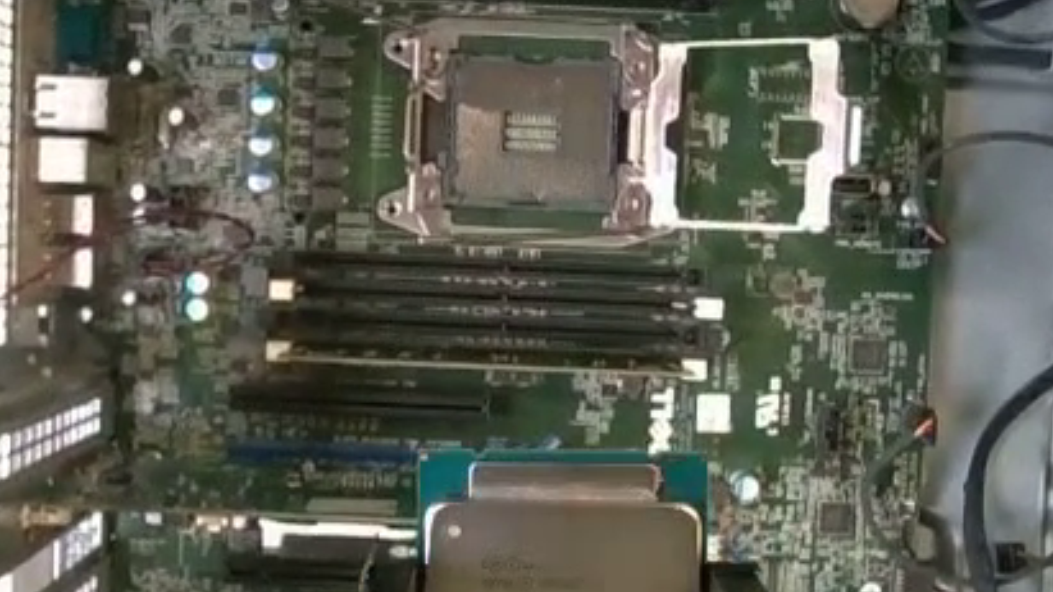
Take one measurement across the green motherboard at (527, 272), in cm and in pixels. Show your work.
Physical size ≈ 28.7 cm
Opposite edges: (111, 259), (927, 285)
Size in the image = √((927 - 111)² + (285 - 259)²) = 816 px
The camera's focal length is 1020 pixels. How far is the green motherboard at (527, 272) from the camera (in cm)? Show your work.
Depth = focal length × physical size / size in the image = 1020 × 28.7 / 816 = 35.9 cm
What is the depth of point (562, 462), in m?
0.17
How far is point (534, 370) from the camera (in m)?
0.35
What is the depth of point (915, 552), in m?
0.36
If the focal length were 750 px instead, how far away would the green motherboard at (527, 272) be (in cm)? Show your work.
Depth = focal length × physical size / size in the image = 750 × 28.7 / 816 = 26.4 cm
